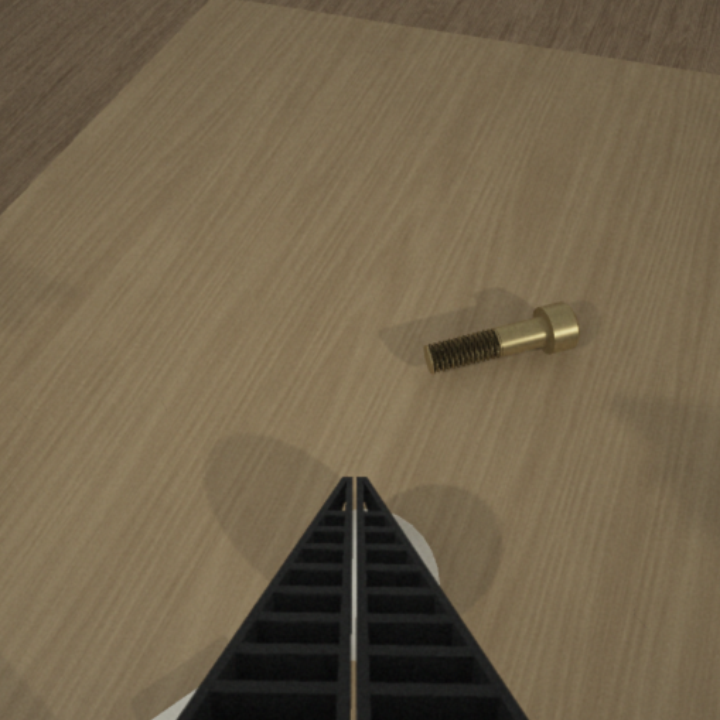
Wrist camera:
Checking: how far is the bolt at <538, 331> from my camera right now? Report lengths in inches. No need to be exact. 13in
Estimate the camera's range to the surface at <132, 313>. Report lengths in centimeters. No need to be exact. 38cm
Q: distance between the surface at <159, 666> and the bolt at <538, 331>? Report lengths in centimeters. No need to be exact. 29cm
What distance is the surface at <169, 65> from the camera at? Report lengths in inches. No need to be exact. 21in
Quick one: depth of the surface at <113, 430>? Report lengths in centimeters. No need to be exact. 34cm
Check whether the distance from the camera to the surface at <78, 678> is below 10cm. Nope
